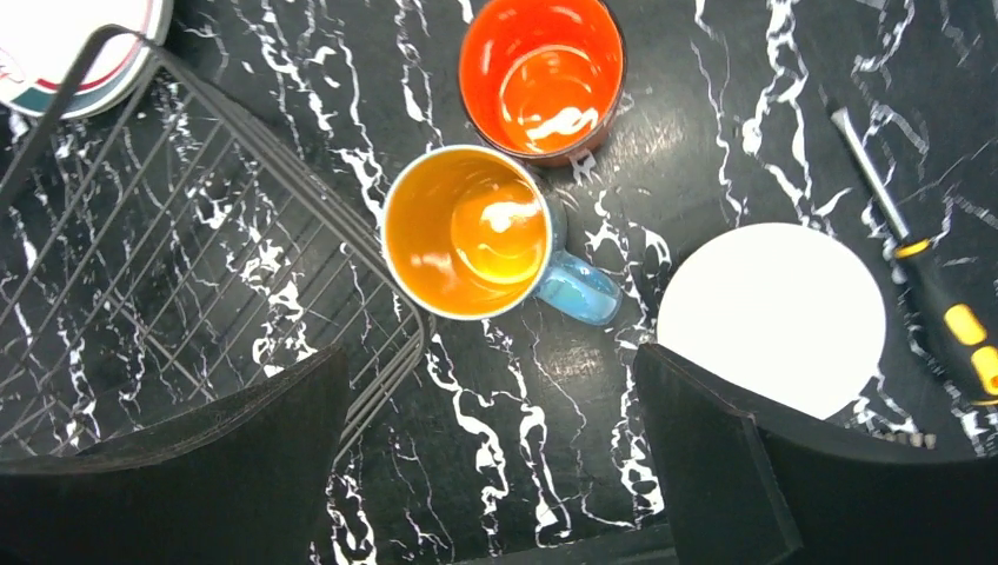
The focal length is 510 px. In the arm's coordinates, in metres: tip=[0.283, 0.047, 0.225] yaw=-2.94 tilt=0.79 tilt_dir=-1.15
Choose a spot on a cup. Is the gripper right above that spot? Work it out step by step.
Cup: at (472, 226)
Spot straight below the gripper: (524, 303)
Offset right in the picture ≈ -0.033 m
Offset up in the picture ≈ 0.036 m
Picture right, in the arm's axes = (cos(yaw), sin(yaw)) = (cos(-2.94), sin(-2.94)) = (-0.980, -0.200)
Picture up, in the arm's axes = (-sin(yaw), cos(yaw)) = (0.200, -0.980)
Move = offset right × picture right + offset up × picture up = -0.033 × (-0.980, -0.200) + 0.036 × (0.200, -0.980) = (0.040, -0.029) m
Target = tip + move = (0.283, 0.047) + (0.040, -0.029) = (0.323, 0.018) m
Distance to move = √(0.040² + (-0.029)²) = 0.049 m
Lined up (within 0.02 m)? 0.049 ≥ 0.02, so no
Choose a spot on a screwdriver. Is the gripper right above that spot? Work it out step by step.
Screwdriver: at (962, 341)
Spot straight below the gripper: (524, 303)
Offset right in the picture ≈ 0.238 m
Offset up in the picture ≈ -0.030 m
Picture right, in the arm's axes = (cos(yaw), sin(yaw)) = (cos(-2.94), sin(-2.94)) = (-0.980, -0.200)
Picture up, in the arm's axes = (-sin(yaw), cos(yaw)) = (0.200, -0.980)
Move = offset right × picture right + offset up × picture up = 0.238 × (-0.980, -0.200) + (-0.030) × (0.200, -0.980) = (-0.239, -0.018) m
Target = tip + move = (0.283, 0.047) + (-0.239, -0.018) = (0.044, 0.029) m
Distance to move = √((-0.239)² + (-0.018)²) = 0.240 m
Lined up (within 0.02 m)? 0.240 ≥ 0.02, so no
